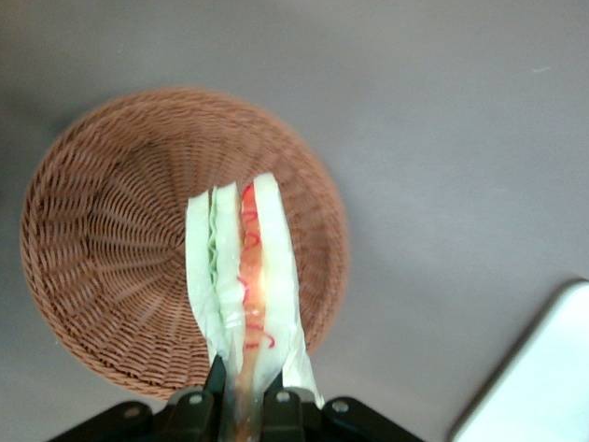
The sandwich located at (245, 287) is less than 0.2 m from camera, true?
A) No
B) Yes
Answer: B
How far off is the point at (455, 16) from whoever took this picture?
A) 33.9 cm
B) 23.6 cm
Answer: A
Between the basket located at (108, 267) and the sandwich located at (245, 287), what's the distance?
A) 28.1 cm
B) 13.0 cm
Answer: A
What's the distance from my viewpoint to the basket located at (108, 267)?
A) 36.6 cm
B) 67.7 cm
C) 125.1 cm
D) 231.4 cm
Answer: A
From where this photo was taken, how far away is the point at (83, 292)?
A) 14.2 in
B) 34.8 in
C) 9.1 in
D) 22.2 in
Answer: A
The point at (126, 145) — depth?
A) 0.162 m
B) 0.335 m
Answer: B
